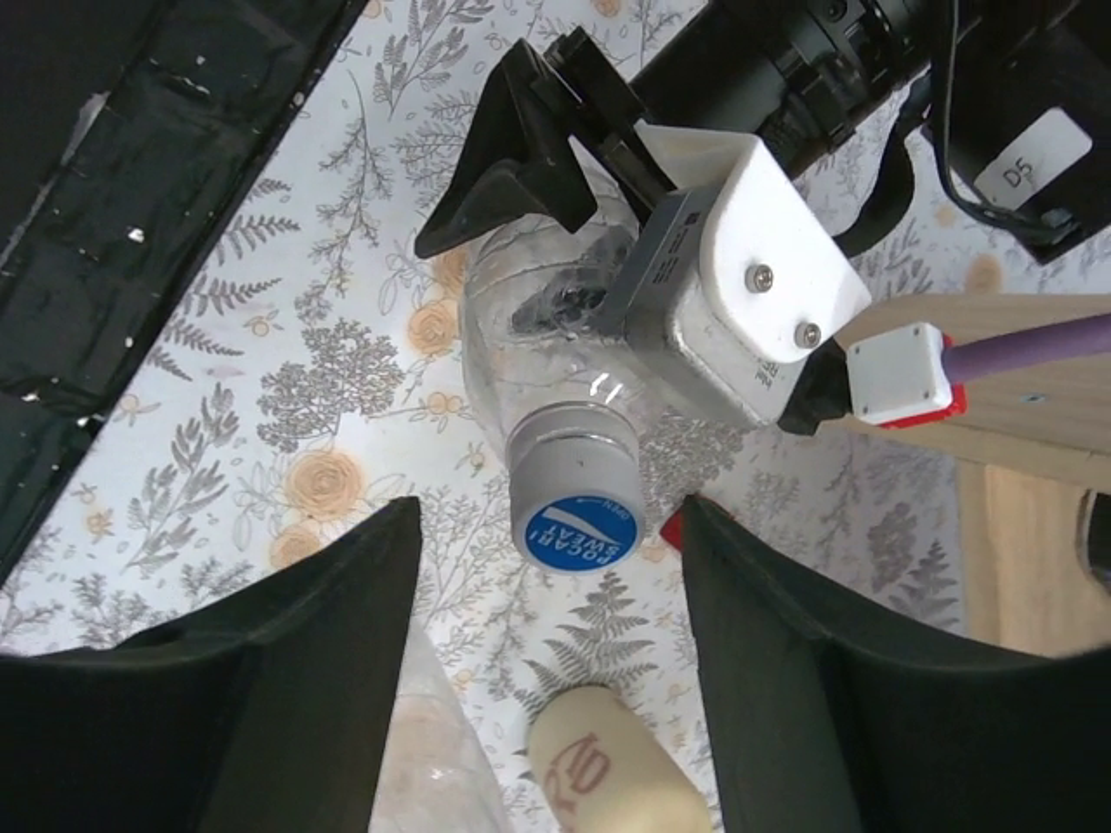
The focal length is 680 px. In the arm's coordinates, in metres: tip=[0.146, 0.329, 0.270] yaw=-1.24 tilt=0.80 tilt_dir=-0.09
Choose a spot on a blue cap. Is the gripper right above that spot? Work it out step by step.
Blue cap: pixel (578, 526)
Going straight down, the gripper lands at: (549, 511)
Offset right in the picture ≈ 0.004 m
Offset up in the picture ≈ -0.001 m
Picture right, in the arm's axes = (cos(yaw), sin(yaw)) = (cos(-1.24), sin(-1.24)) = (0.325, -0.946)
Picture up, in the arm's axes = (-sin(yaw), cos(yaw)) = (0.946, 0.325)
Move = offset right × picture right + offset up × picture up = 0.004 × (0.325, -0.946) + (-0.001) × (0.946, 0.325) = (0.000, -0.004) m
New position = tip + move = (0.146, 0.329) + (0.000, -0.004) = (0.146, 0.325) m
Distance to move = √(0.000² + (-0.004)²) = 0.004 m
Lined up (within 0.02 m)? 0.004 < 0.02, so yes
